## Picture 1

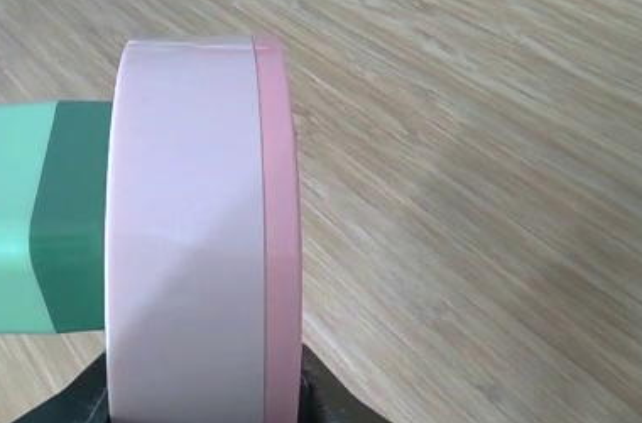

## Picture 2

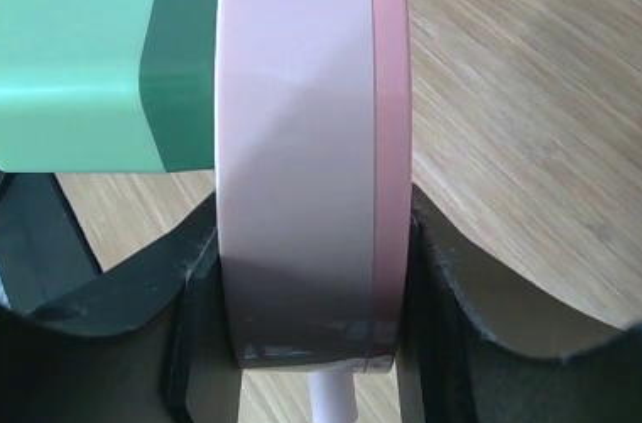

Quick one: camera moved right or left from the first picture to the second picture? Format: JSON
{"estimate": "left"}
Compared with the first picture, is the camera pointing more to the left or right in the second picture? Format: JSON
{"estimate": "left"}
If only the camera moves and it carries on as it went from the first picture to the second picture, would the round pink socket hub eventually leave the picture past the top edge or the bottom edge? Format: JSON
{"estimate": "the top edge"}
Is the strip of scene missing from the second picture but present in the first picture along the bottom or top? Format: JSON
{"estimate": "top"}
